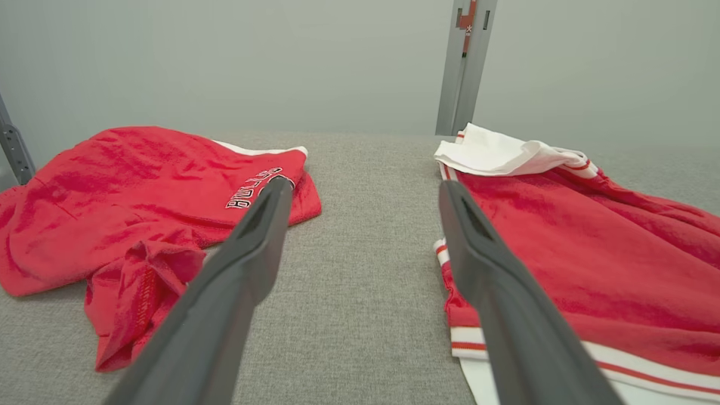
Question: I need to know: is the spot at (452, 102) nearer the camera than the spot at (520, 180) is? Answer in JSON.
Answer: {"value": false}

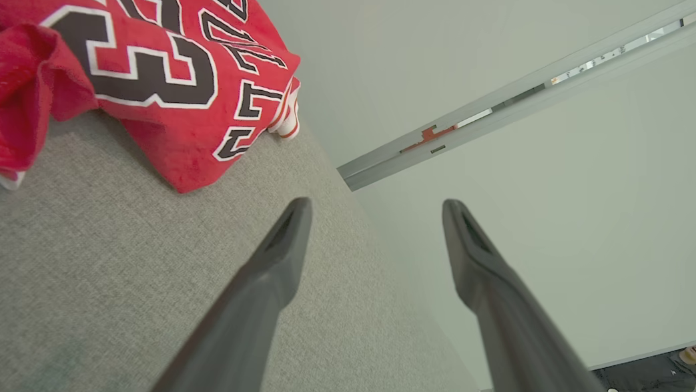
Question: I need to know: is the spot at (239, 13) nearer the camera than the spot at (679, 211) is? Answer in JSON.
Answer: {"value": true}

